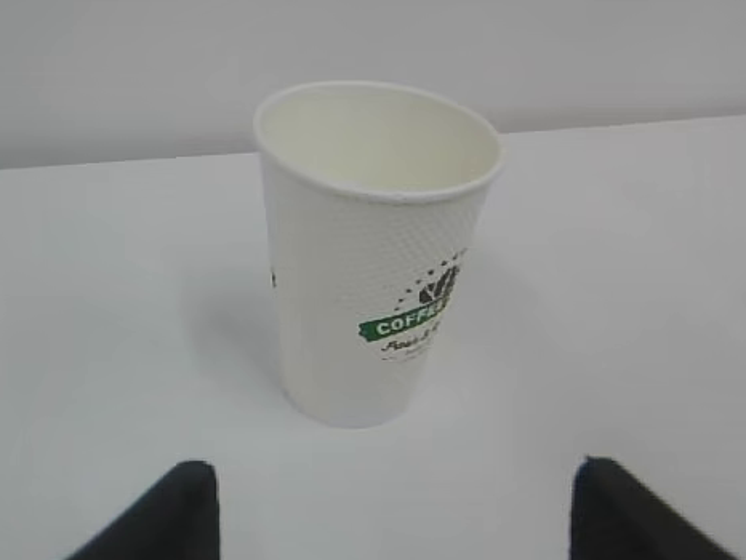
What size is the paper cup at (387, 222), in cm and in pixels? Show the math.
Actual size ~ 12.7 cm
Endpoints: (371, 83), (408, 402)
Size in pixels = sqrt((408 - 371)**2 + (402 - 83)**2) = 321 px
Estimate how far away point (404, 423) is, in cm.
32.2
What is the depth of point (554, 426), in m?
0.330
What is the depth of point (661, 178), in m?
0.535
